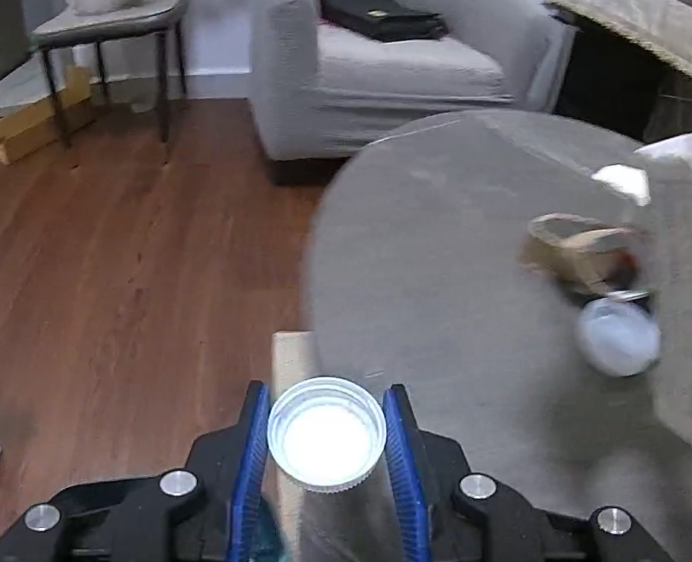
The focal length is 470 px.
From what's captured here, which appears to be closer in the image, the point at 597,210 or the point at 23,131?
the point at 597,210

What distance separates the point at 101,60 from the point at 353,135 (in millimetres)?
967

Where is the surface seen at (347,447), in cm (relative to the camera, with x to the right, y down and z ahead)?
(0.1, 4.2, 11.3)

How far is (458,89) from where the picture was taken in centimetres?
102.2

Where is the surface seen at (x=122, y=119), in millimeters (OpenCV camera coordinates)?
(-775, -563, 1418)

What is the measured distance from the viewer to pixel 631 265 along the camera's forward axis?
218 millimetres

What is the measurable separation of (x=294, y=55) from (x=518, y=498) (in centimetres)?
96.4

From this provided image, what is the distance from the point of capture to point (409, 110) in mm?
1025

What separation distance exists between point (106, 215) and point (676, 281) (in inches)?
45.98

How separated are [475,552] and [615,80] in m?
1.740

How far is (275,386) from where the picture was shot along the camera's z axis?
754 millimetres

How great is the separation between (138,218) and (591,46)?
1483mm

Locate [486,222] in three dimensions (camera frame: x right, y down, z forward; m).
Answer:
(0.080, -0.033, 0.255)

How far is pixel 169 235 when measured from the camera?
3.273ft

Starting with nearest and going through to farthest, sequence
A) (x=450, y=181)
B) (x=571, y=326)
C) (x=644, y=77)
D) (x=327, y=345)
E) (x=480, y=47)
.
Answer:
(x=327, y=345) < (x=571, y=326) < (x=450, y=181) < (x=480, y=47) < (x=644, y=77)

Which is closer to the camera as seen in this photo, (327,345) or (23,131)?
(327,345)

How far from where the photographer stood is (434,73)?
3.229ft

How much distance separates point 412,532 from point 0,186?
150.6cm

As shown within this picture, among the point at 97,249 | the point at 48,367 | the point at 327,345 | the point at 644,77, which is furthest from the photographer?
the point at 644,77

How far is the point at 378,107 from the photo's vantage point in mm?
1000

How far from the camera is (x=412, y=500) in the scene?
81 mm

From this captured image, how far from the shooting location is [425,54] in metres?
1.015

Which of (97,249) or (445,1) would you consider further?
(445,1)
